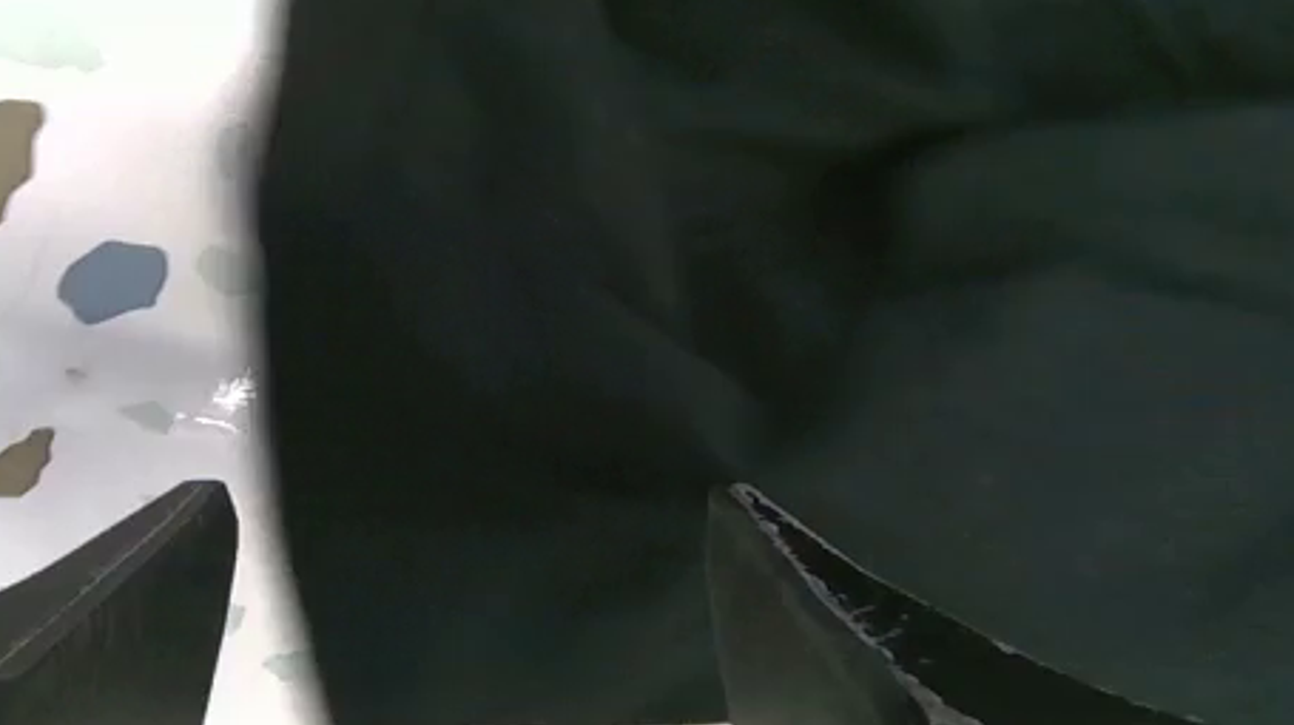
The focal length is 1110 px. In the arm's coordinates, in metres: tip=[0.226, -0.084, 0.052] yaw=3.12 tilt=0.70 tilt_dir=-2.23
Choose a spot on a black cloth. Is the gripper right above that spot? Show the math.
Black cloth: at (846, 83)
Going straight down, the gripper lands at: (354, 392)
Gap right in the picture: about 0.098 m
Gap up in the picture: about 0.048 m
Picture right, in the arm's axes = (cos(yaw), sin(yaw)) = (cos(3.12), sin(3.12)) = (-1.000, 0.022)
Picture up, in the arm's axes = (-sin(yaw), cos(yaw)) = (-0.022, -1.000)
Move = gap right * picture right + gap up * picture up = 0.098 * (-1.000, 0.022) + 0.048 * (-0.022, -1.000) = (-0.099, -0.046) m
Target = tip + move = (0.226, -0.084) + (-0.099, -0.046) = (0.127, -0.130) m
Distance to move = sqrt((-0.099)^2 + (-0.046)^2) = 0.109 m
Lined up (within 0.02 m)? 0.109 >= 0.02, so no
